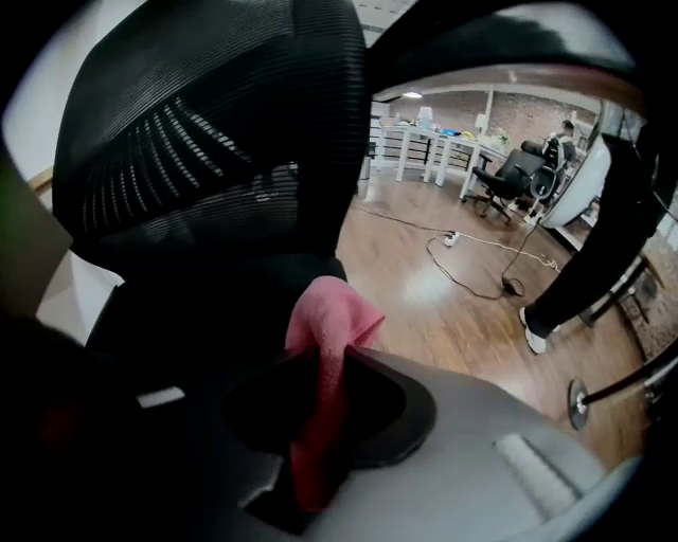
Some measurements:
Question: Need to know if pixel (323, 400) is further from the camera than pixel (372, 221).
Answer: nope

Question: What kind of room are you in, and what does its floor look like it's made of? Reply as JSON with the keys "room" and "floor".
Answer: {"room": "office", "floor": "wood"}

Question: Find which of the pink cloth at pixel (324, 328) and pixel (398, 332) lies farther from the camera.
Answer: Pixel (398, 332) sits farther back.

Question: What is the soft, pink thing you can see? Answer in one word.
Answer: Cloth

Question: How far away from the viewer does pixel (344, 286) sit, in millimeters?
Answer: It's roughly 127 millimeters from the lens.

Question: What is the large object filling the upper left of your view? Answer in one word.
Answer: Chair

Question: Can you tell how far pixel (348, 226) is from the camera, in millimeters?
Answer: Roughly 1132 millimeters.

